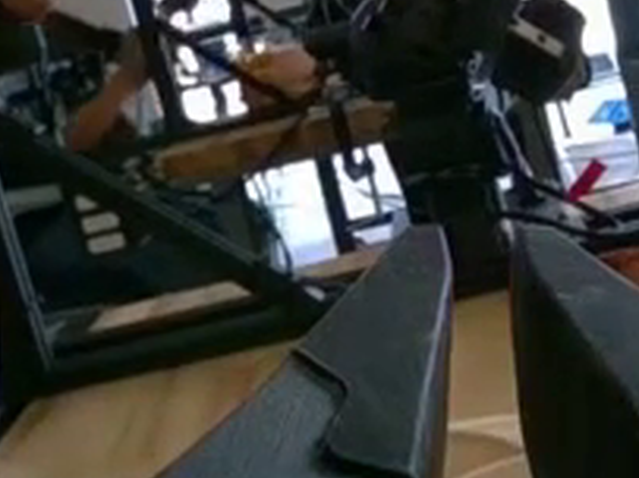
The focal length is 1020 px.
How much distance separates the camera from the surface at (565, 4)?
615 mm

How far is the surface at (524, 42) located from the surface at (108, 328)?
444 mm

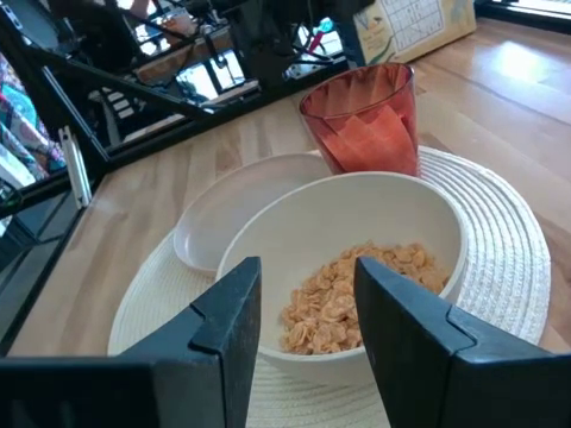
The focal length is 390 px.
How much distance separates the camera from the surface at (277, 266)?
285 mm

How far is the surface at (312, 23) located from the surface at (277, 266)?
378 mm

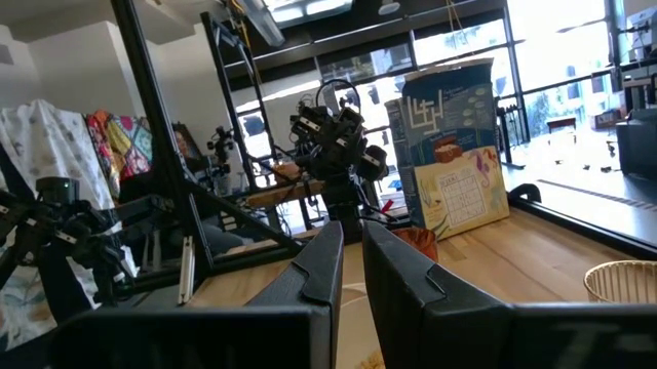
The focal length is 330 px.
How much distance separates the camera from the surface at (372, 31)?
3894 mm

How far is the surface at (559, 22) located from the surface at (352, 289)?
4364 mm

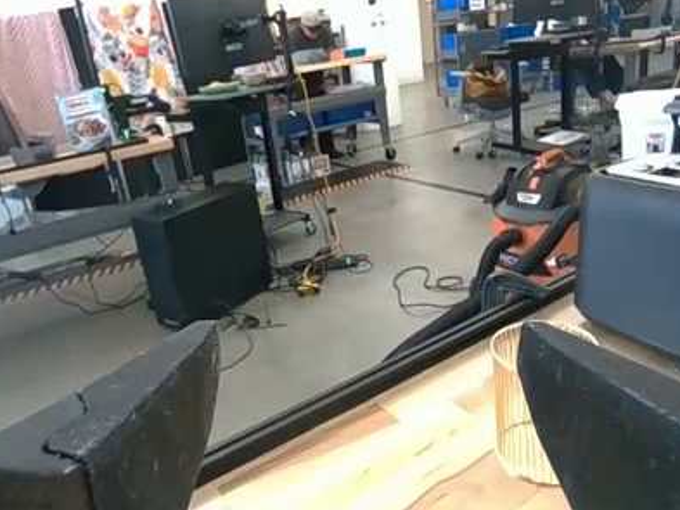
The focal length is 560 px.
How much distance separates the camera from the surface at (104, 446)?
62 mm

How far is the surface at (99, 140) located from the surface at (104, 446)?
2903 mm

